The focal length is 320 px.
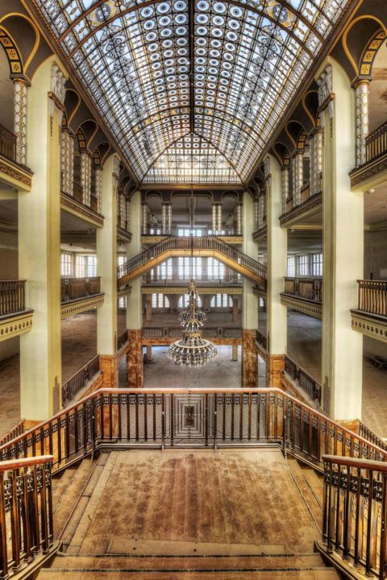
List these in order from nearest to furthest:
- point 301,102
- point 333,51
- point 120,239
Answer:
point 333,51 → point 301,102 → point 120,239

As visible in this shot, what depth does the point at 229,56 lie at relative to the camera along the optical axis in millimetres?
12398

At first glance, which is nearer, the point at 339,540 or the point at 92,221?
the point at 339,540

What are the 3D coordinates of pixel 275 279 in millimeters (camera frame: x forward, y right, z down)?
(15125, 3871, -477)

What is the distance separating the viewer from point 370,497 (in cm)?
302

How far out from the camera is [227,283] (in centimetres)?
2439

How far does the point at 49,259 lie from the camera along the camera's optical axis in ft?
28.6

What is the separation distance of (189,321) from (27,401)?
18.2 ft

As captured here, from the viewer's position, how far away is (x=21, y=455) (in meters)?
7.64

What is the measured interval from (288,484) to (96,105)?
1297 centimetres

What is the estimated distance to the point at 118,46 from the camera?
10828mm

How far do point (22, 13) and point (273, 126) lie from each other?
954 centimetres

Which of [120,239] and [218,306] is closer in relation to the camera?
[120,239]

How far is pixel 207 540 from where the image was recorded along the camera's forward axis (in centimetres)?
390

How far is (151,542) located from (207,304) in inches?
910

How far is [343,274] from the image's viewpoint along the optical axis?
873 centimetres

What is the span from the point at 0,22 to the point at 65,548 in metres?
9.89

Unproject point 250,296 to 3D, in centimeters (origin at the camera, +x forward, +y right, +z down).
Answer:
(1952, 347, 42)

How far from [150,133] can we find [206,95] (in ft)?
12.1

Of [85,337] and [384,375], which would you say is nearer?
[384,375]

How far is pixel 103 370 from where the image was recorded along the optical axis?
14836 mm

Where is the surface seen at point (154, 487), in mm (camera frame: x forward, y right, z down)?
(4805, -588, 2974)

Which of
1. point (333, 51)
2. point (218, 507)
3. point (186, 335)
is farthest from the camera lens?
point (333, 51)
